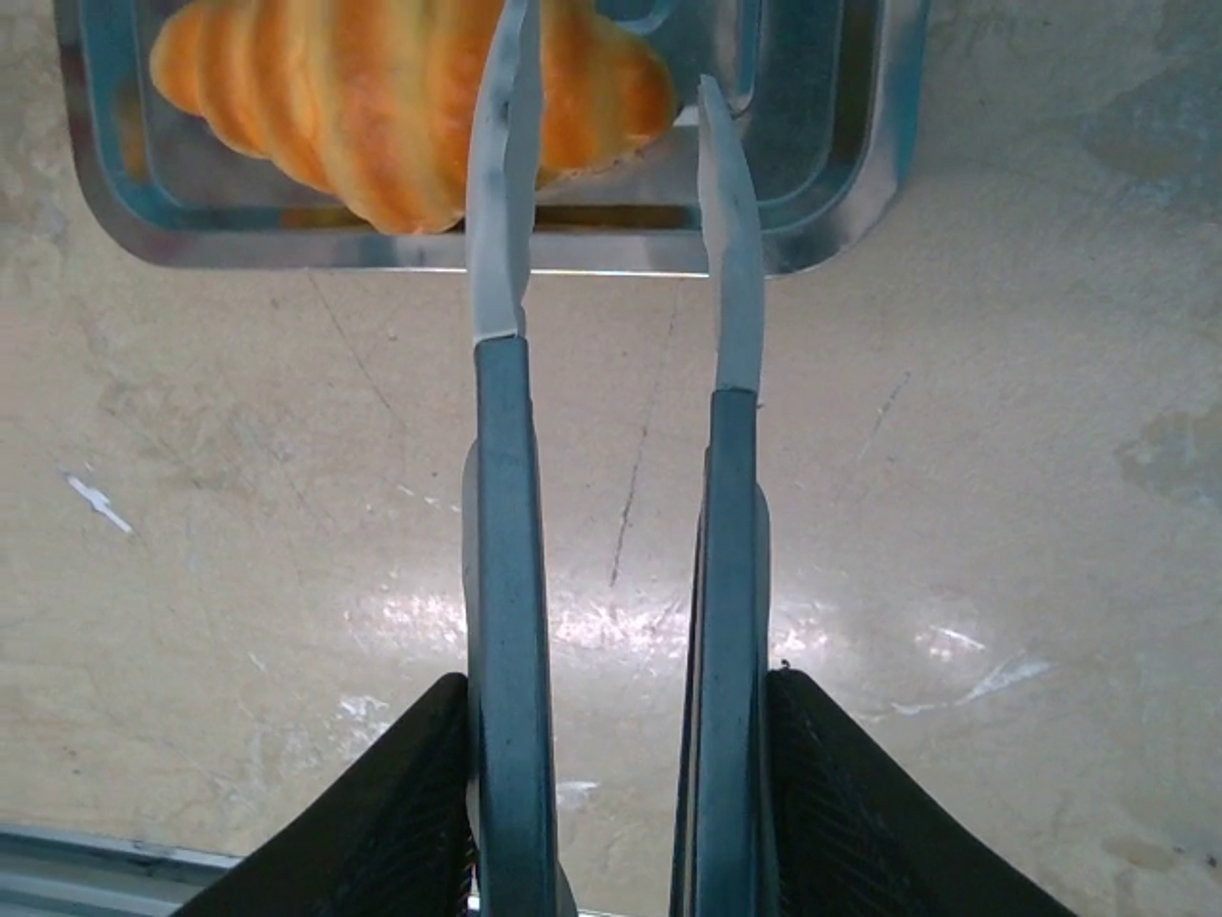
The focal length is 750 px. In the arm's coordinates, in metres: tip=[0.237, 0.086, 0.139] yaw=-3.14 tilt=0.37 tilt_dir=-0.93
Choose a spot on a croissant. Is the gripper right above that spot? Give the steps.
Croissant: pixel (350, 94)
Going straight down, the gripper lands at: (622, 709)
Gap right in the image ≈ -0.086 m
Gap up in the image ≈ 0.102 m
Image right, in the arm's axes = (cos(yaw), sin(yaw)) = (cos(-3.14), sin(-3.14)) = (-1.000, -0.002)
Image up, in the arm's axes = (-sin(yaw), cos(yaw)) = (0.002, -1.000)
Move = gap right × image right + gap up × image up = -0.086 × (-1.000, -0.002) + 0.102 × (0.002, -1.000) = (0.086, -0.102) m
Target = tip + move = (0.237, 0.086) + (0.086, -0.102) = (0.323, -0.016) m
Distance to move = √(0.086² + (-0.102)²) = 0.133 m
Lined up (within 0.02 m)? 0.133 ≥ 0.02, so no
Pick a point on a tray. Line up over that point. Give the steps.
Tray: pixel (821, 75)
Going straight down, the gripper lands at: (622, 709)
Gap right in the image ≈ 0.023 m
Gap up in the image ≈ 0.111 m
Image right, in the arm's axes = (cos(yaw), sin(yaw)) = (cos(-3.14), sin(-3.14)) = (-1.000, -0.002)
Image up, in the arm's axes = (-sin(yaw), cos(yaw)) = (0.002, -1.000)
Move = gap right × image right + gap up × image up = 0.023 × (-1.000, -0.002) + 0.111 × (0.002, -1.000) = (-0.023, -0.111) m
Target = tip + move = (0.237, 0.086) + (-0.023, -0.111) = (0.214, -0.025) m
Distance to move = √((-0.023)² + (-0.111)²) = 0.113 m
Lined up to begin with (within 0.02 m)? 0.113 ≥ 0.02, so no
